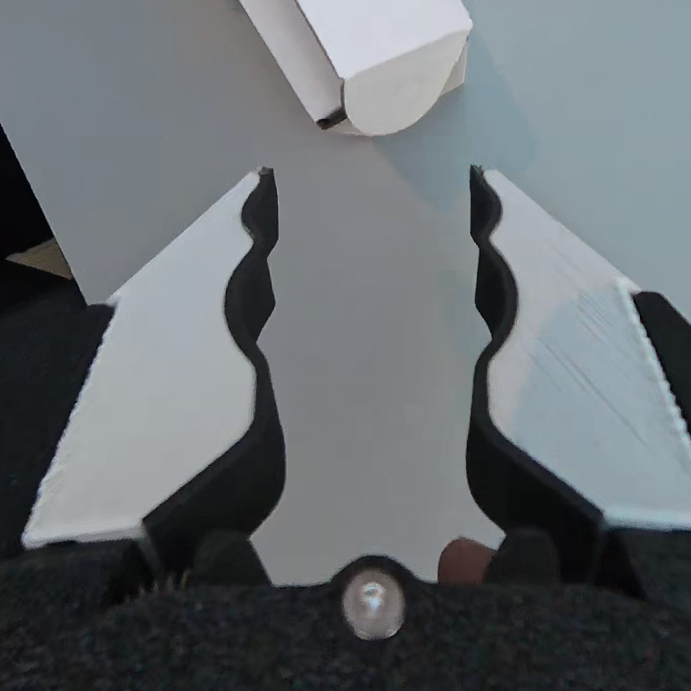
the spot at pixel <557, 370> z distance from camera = 3in
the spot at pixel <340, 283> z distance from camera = 12in
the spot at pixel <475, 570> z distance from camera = 13in
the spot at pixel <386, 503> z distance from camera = 13in
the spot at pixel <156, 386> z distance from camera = 3in
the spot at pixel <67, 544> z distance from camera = 3in
